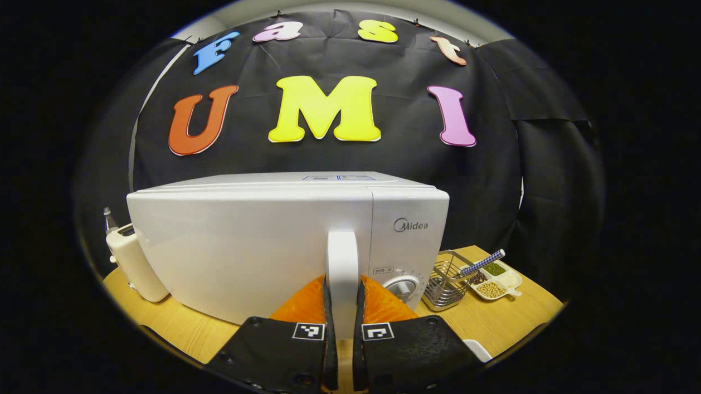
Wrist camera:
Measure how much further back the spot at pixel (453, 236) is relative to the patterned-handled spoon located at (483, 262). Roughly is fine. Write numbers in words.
thirty-five centimetres
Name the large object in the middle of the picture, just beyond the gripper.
It is a white microwave oven.
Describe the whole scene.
A gripper with orange fingers and black-and-white markers is at the handle of a white Midea microwave on a light wooden table. A white appliance that looks like a toaster stands to the left, and a wire basket and a divided tray of small food-like items are to the right. Behind them, a black curtain carries colourful letters reading "Fast UMI".
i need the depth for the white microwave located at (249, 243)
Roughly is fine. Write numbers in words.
twelve centimetres
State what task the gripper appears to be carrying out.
It appears to be gripping the microwave's door handle, probably to open or close the door.
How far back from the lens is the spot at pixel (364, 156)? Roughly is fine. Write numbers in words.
fifty centimetres
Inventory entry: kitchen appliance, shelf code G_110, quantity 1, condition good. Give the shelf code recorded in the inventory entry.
The shelf code is G_110.
